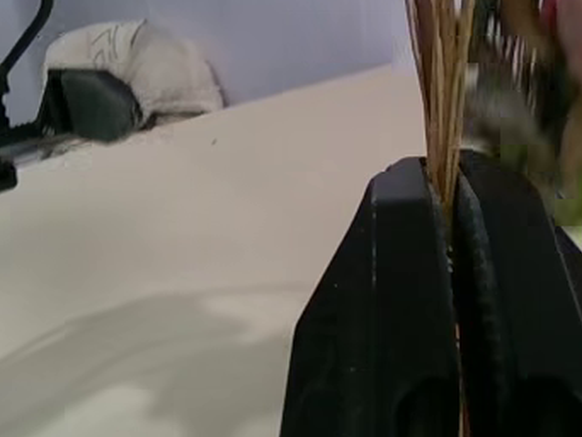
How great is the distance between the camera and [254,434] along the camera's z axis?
1.117 feet

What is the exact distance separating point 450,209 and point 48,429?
1.082ft

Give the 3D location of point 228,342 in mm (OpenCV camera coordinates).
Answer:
(-34, 71, 406)

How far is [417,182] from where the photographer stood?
0.08 metres

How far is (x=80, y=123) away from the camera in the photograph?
0.26 meters

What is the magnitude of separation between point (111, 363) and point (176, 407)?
59 millimetres

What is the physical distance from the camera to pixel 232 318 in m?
0.43

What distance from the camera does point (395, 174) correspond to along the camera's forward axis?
0.08 meters

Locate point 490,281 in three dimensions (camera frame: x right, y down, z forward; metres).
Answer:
(0.020, 0.006, 0.065)

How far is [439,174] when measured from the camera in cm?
8.4

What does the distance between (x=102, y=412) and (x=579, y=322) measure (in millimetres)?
342

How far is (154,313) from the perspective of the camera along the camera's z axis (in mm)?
444

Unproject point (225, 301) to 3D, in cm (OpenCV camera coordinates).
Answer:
(-4.0, 5.2, 44.5)

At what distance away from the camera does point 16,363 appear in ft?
1.36

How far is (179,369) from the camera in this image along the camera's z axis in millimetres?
391

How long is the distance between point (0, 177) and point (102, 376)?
15.3 cm
